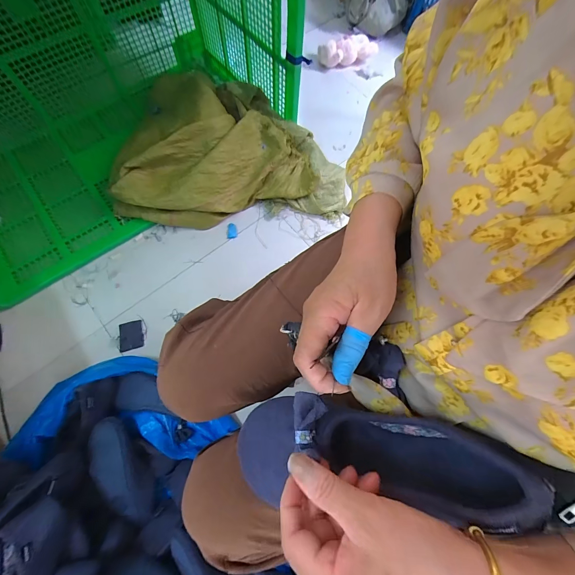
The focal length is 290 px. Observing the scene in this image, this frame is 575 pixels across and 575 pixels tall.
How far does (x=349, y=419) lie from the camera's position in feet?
0.88

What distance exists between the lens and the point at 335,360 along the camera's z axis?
228 mm

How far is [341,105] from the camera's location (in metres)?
1.19

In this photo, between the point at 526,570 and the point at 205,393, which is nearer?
the point at 526,570

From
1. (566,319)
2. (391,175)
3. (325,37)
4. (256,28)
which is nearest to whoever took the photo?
(566,319)

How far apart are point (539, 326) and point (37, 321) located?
106.0 cm

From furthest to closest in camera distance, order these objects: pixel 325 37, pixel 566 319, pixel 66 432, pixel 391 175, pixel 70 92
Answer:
1. pixel 325 37
2. pixel 70 92
3. pixel 66 432
4. pixel 391 175
5. pixel 566 319

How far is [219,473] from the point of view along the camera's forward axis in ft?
0.97

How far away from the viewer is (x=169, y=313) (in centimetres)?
83.7

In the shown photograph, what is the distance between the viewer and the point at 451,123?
20.9 centimetres

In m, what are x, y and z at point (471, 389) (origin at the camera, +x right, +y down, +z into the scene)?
(0.138, 0.077, 0.220)

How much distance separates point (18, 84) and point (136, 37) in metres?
0.40

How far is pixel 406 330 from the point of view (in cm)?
27.7

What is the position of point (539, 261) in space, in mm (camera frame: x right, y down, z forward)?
(139, -14, 162)

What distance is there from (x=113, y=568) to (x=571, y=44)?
2.950ft

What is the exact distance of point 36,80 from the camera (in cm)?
89.9

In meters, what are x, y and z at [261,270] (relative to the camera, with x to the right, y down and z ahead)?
(-0.081, -0.051, 0.901)

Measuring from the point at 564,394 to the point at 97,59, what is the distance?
4.470 ft

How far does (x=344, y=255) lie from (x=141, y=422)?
2.222 feet

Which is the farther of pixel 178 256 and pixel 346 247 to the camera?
pixel 178 256

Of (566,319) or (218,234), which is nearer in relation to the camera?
(566,319)

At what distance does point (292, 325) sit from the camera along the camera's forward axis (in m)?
0.27

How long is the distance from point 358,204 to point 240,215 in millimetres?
720
